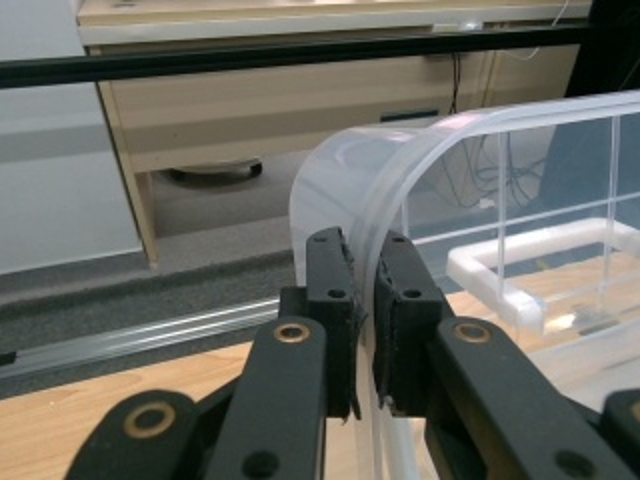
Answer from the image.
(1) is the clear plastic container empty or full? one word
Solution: empty
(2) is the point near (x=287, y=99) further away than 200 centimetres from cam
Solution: No.
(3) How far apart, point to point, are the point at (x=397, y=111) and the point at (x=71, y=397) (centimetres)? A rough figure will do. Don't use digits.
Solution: One hundred twenty-seven centimetres.
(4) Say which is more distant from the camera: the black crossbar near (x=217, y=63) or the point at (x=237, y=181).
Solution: The point at (x=237, y=181).
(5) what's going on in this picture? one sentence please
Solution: a black robot gripper is pinching the edge of a clear plastic container on a wooden surface, with a pale desk and grey carpet in the background.
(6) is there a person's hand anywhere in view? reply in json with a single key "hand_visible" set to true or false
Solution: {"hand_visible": false}
